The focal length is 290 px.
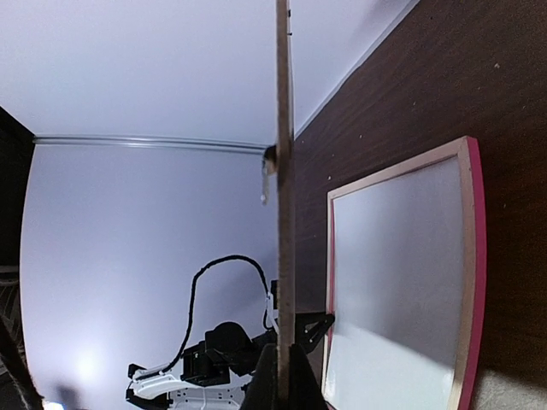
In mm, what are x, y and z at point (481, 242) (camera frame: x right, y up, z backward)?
(191, -36, -224)

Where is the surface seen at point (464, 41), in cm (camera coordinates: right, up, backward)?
(20.7, 17.9, -24.0)

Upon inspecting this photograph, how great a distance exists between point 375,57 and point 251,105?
0.375m

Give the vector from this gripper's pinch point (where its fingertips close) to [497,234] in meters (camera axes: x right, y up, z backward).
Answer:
(0.199, 0.026, -0.118)

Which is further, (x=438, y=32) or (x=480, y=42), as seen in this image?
(x=438, y=32)

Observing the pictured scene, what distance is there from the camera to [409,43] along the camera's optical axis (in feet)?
1.103

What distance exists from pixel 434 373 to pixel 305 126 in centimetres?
65.4

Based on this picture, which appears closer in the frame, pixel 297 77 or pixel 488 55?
pixel 488 55

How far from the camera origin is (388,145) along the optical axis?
39.5 cm

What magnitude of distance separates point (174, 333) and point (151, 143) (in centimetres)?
63.5

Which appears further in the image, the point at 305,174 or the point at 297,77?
the point at 305,174

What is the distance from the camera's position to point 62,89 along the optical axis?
550mm

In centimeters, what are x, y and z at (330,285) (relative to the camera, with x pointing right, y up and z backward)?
(10.0, -15.6, -53.0)

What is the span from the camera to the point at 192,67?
1.795 ft

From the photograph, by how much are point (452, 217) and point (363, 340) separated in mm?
251

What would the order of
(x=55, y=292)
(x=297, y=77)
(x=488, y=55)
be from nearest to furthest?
(x=488, y=55)
(x=297, y=77)
(x=55, y=292)

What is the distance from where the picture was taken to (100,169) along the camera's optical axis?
0.852 metres

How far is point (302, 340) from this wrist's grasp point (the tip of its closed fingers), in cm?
42.1

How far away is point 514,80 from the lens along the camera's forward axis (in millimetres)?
186

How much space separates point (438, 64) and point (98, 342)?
3.633ft

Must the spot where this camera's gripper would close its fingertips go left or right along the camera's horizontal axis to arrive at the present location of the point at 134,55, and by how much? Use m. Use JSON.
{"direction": "left", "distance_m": 0.293}

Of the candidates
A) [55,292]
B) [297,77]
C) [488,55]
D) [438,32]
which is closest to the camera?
[488,55]

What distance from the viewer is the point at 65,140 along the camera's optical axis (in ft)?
2.682

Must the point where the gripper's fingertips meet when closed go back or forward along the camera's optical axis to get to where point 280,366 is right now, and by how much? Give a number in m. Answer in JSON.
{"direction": "back", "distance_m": 0.020}

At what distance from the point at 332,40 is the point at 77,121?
2.552ft

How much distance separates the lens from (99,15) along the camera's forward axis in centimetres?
36.1

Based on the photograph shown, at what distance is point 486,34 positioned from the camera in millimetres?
208
